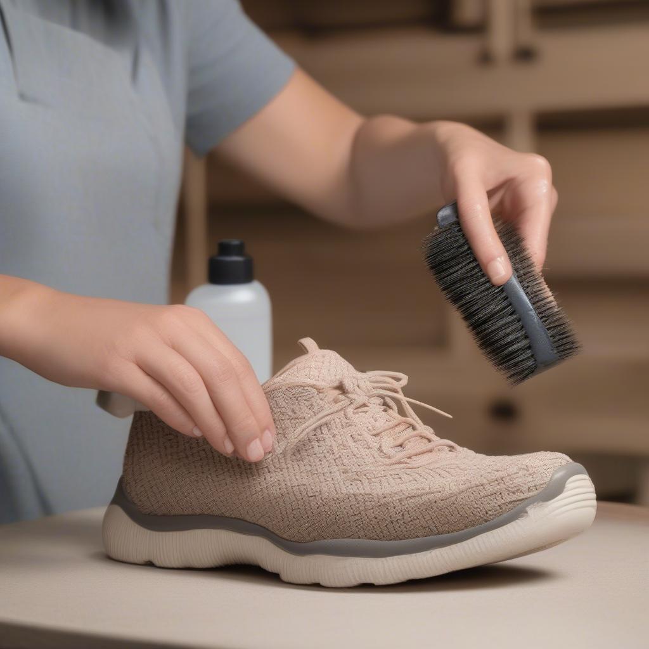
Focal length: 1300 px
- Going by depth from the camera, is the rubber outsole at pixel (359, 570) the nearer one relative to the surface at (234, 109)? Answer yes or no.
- yes
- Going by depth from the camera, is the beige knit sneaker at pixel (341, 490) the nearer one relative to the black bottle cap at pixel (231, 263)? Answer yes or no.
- yes
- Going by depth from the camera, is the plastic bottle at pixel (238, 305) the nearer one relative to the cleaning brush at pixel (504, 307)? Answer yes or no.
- no
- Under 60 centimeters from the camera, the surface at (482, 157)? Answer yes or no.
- no
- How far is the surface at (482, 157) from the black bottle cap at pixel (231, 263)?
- About 8 inches apart.
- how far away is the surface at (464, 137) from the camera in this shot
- Estimated at 33 inches.
